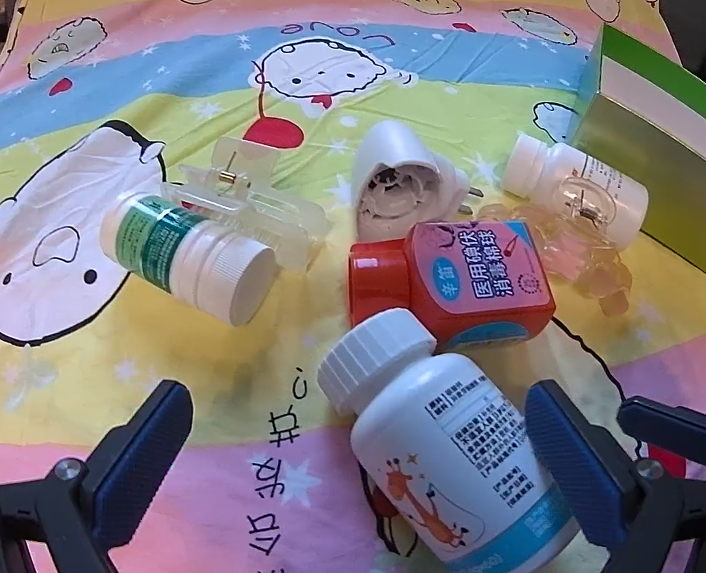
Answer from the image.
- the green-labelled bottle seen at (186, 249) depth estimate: 0.15 m.
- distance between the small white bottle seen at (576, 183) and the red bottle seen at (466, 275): 0.09 m.
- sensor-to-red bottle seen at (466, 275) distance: 0.15 m.
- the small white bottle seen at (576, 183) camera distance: 0.18 m.
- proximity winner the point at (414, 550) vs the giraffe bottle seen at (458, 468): The giraffe bottle seen at (458, 468).
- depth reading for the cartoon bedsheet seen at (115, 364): 0.16 m.
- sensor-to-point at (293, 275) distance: 0.19 m.
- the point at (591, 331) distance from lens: 0.18 m.
